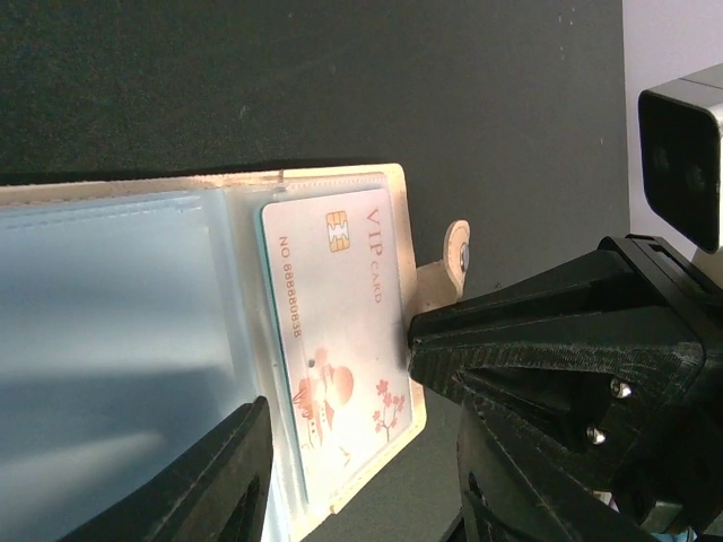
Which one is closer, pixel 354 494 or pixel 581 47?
pixel 354 494

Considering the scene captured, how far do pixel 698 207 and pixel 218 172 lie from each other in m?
0.13

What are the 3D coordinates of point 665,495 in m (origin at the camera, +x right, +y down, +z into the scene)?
(0.092, 0.067, 0.133)

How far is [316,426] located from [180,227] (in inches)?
2.55

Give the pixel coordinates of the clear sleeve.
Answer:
[113,339]

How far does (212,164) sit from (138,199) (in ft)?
0.07

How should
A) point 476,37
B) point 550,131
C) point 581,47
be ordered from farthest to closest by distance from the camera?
point 581,47 > point 550,131 > point 476,37

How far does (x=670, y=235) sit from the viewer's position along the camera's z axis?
0.57 meters

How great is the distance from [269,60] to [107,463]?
10.2 centimetres

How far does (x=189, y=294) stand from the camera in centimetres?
9.7

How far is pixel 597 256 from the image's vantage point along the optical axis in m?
0.16

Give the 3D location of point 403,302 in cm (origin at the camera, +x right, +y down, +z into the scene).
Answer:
(1.5, 1.0, 15.8)

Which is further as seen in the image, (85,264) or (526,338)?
(526,338)

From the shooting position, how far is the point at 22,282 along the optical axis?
7.4 centimetres

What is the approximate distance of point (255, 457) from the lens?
0.273 feet

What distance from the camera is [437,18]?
0.18m

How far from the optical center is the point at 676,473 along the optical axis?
5.27 inches

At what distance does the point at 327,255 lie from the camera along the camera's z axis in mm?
126

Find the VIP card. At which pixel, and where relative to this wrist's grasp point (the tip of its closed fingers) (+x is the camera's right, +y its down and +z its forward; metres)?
[333,339], offset (-0.009, -0.014, 0.033)
